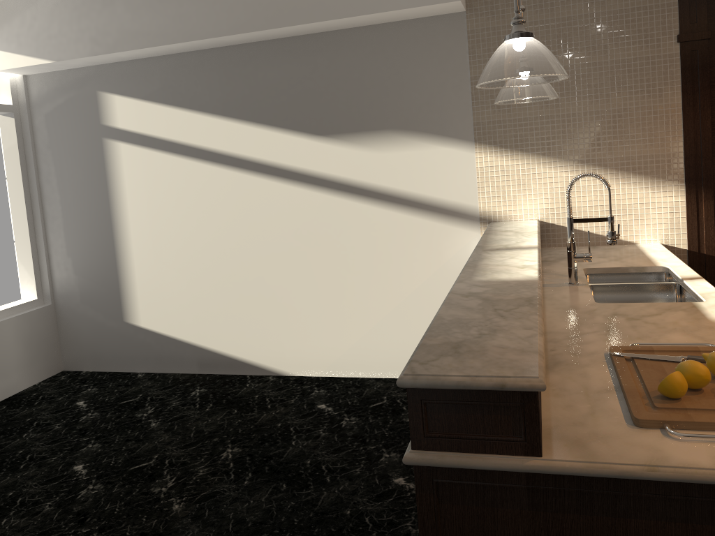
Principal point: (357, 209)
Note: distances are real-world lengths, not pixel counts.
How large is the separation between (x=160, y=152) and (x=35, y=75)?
1294 millimetres

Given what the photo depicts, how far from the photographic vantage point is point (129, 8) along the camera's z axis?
4371mm

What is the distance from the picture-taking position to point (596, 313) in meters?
2.43

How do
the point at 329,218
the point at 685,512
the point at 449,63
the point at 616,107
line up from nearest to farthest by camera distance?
1. the point at 685,512
2. the point at 616,107
3. the point at 449,63
4. the point at 329,218

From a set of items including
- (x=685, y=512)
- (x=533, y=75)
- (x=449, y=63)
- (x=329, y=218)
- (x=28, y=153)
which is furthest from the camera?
(x=28, y=153)

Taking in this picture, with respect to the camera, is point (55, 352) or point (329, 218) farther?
point (55, 352)

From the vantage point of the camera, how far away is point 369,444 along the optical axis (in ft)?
11.3

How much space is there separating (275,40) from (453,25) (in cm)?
127

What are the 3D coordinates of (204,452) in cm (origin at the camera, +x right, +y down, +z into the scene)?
(-87, 138, 351)

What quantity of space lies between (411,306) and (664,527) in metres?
3.04

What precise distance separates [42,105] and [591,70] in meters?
4.20

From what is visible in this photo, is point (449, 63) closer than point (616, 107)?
No

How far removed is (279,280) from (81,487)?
1869mm

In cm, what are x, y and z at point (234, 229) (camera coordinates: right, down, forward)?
(-93, 15, 466)

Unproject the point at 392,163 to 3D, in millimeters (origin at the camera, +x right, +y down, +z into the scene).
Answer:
(239, -320, 4270)

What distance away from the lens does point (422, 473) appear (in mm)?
1440

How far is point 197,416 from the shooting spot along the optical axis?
4032 mm

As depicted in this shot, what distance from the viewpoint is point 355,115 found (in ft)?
14.1

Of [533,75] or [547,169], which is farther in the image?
[547,169]

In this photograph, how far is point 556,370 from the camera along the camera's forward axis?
6.06 feet

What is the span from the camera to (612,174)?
3.88m

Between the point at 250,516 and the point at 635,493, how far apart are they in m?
2.03

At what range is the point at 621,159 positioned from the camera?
386 centimetres
